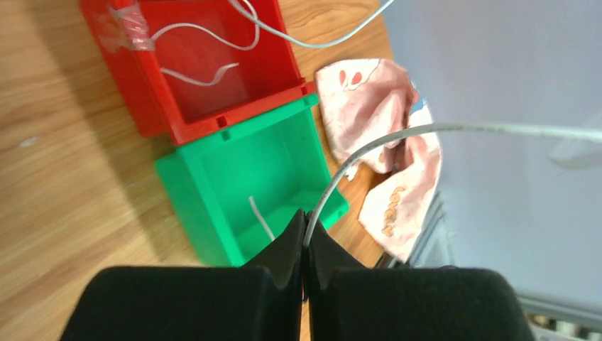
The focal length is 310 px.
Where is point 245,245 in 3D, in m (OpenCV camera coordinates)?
(-0.057, 0.067, 0.287)

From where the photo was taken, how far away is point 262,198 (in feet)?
1.086

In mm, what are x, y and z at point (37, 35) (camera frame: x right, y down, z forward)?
(-176, -91, 199)

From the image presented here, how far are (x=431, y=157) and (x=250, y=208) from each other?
30.4cm

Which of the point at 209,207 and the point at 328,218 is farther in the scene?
the point at 328,218

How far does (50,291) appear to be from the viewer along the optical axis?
202mm

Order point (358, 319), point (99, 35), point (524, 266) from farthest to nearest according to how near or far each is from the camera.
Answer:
1. point (524, 266)
2. point (99, 35)
3. point (358, 319)

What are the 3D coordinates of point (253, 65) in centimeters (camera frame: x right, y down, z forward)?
(-5.6, -11.4, 32.3)

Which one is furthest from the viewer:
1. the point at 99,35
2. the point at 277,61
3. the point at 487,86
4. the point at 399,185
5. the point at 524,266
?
the point at 524,266

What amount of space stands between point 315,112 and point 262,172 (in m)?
0.118

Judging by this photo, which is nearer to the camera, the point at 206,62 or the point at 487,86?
the point at 206,62

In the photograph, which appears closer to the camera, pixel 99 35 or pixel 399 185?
pixel 99 35

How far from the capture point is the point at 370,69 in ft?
1.426

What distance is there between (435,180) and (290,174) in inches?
10.09

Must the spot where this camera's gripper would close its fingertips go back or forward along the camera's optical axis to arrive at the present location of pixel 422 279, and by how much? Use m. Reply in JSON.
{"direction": "back", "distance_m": 0.116}

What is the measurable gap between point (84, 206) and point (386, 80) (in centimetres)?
39.6

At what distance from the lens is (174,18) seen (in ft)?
0.859

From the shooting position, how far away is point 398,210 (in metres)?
0.505

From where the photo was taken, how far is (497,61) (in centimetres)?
51.8

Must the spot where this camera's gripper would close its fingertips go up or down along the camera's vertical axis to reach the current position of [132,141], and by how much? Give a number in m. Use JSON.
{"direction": "up", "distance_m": 0.044}

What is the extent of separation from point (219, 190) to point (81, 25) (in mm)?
163

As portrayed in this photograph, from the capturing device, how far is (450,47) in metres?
0.550

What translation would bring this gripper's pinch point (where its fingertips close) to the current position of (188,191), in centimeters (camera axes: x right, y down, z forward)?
(-8.4, -0.6, 7.0)

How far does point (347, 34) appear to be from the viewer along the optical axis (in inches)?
17.61

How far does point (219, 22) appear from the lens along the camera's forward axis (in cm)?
29.3

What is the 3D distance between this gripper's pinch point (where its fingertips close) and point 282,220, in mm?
172

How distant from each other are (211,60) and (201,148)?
0.130 meters
